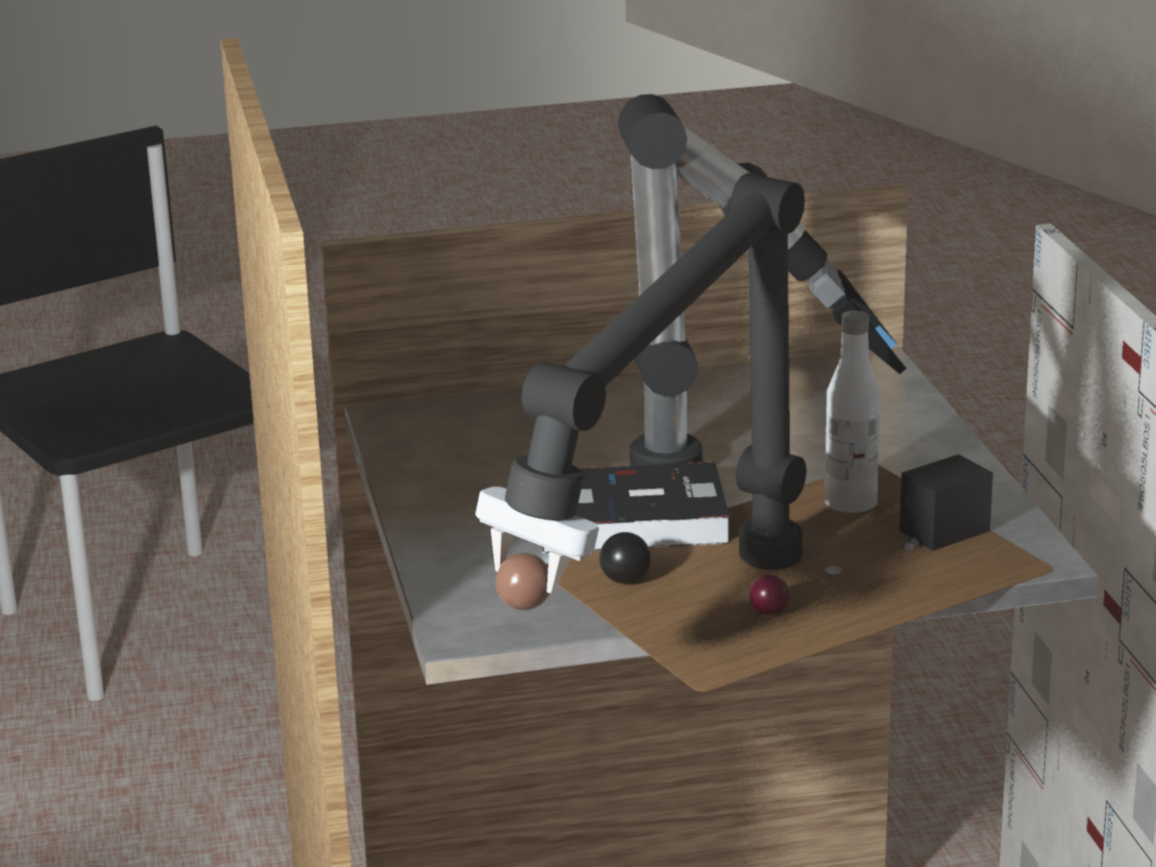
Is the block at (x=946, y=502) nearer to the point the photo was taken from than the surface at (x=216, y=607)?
Yes.
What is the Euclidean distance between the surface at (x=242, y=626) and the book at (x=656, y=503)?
Approximately 1.86 m.
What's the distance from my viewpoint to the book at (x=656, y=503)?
Approximately 2.80 m.
